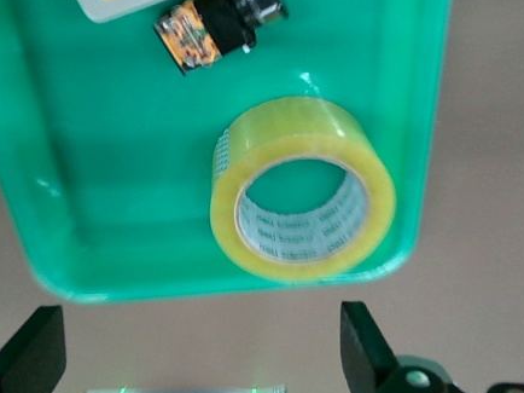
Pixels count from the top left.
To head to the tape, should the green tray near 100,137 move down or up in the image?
Down.

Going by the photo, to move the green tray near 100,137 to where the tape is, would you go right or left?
Right.

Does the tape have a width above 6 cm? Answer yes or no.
Yes.

